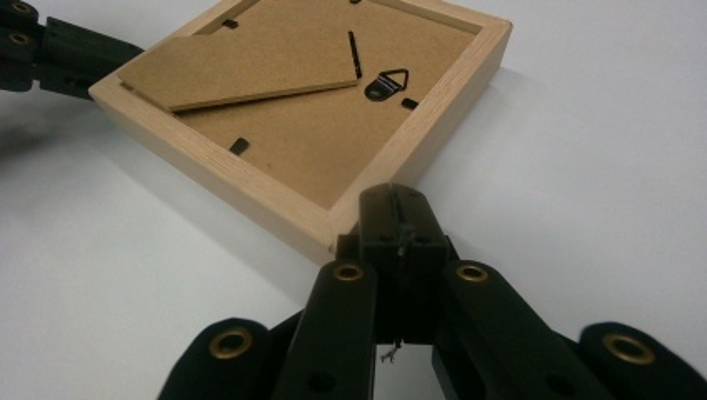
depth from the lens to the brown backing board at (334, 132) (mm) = 106
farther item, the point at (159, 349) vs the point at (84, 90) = point at (84, 90)
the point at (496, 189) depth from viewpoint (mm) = 137
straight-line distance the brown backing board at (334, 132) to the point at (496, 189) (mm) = 69
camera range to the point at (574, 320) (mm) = 110
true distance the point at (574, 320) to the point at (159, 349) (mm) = 129
